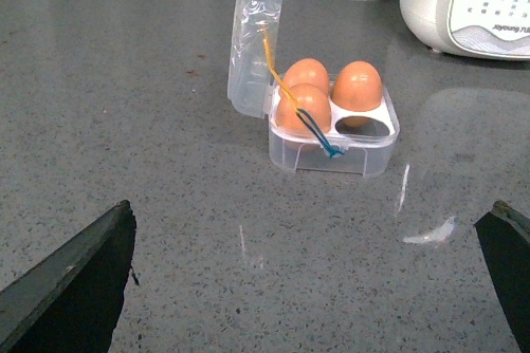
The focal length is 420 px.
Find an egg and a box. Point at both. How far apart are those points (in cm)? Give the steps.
Egg: pixel (308, 71), depth ≈ 34.7 cm
Box: pixel (367, 147), depth ≈ 30.7 cm
Offset in the image plane ≈ 7.2 cm
Depth offset = 34.7 − 30.7 = 4.0 cm
Straight-line distance = √(offset in the image plane² + depth offset²) = √(7.2² + 4.0²) = 8.2 cm
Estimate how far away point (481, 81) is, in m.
0.482
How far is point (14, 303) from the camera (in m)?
0.066
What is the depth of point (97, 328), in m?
0.083
